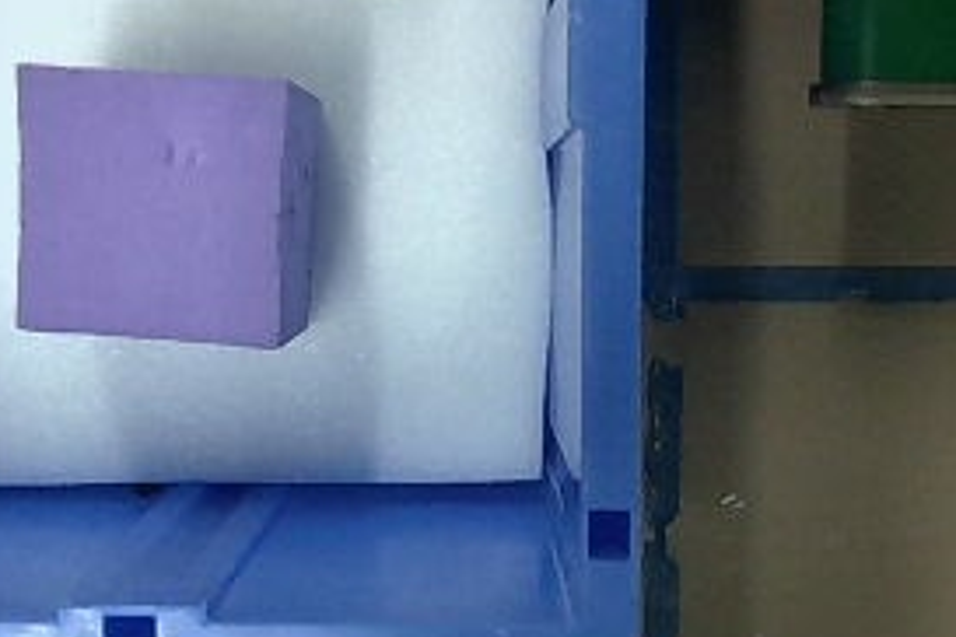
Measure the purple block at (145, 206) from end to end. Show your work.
True size ~ 6.5 cm
Edges: (21, 199), (308, 216)
Apparent size = sqrt((308 - 21)**2 + (216 - 199)**2) = 288 px
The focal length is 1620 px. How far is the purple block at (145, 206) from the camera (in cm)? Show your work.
Distance = focal length * true size / apparent size = 1620 * 6.5 / 288 = 36.6 cm
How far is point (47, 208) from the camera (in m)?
0.360
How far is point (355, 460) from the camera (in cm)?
42.2
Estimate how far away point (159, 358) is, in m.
0.417
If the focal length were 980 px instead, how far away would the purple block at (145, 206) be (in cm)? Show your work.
Distance = focal length * true size / apparent size = 980 * 6.5 / 288 = 22.1 cm
